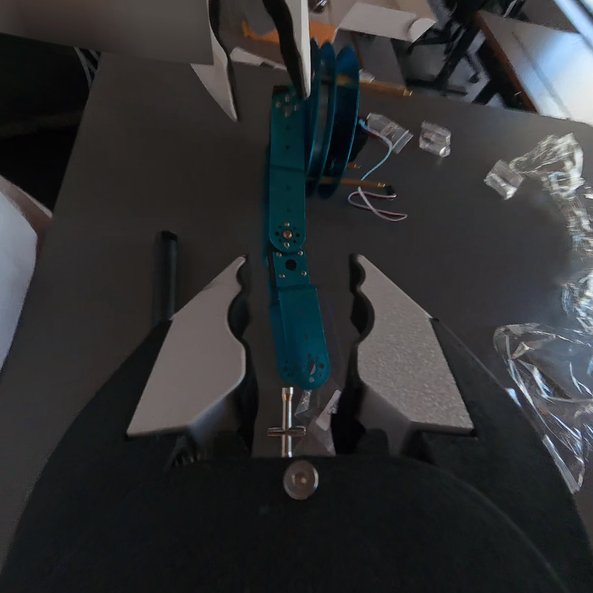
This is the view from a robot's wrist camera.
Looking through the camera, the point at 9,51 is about 73 centimeters away.
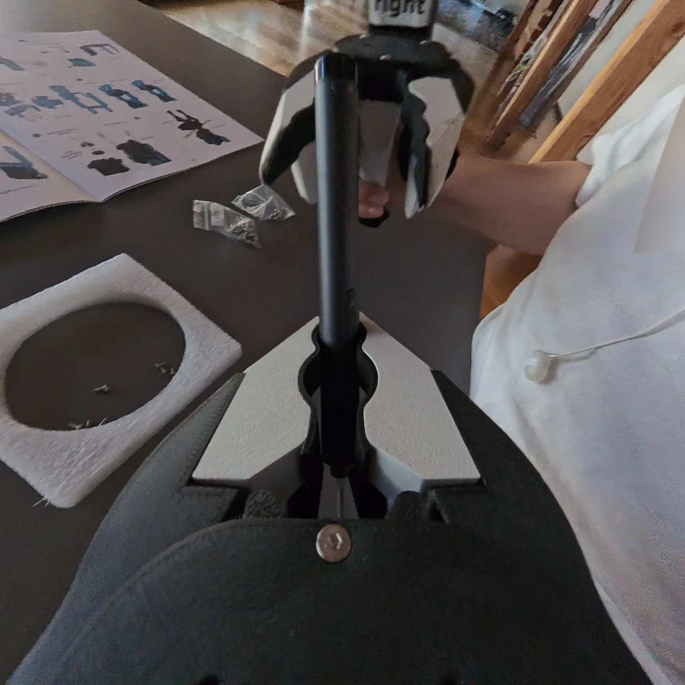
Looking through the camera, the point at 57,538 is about 14 centimeters away.
